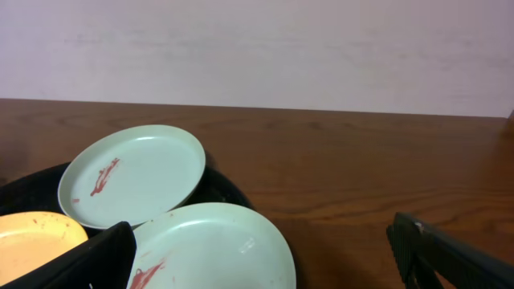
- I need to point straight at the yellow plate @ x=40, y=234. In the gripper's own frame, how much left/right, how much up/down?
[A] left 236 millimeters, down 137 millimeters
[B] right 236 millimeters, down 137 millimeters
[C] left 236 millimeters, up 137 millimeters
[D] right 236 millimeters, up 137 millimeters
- A
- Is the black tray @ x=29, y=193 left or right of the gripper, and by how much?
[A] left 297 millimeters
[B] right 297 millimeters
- A
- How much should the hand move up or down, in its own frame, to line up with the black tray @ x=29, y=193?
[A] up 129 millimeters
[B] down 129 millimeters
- B
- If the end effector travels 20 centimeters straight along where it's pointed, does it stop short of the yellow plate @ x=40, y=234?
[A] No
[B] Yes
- A
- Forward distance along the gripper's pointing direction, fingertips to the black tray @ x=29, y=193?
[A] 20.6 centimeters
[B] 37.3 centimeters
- A
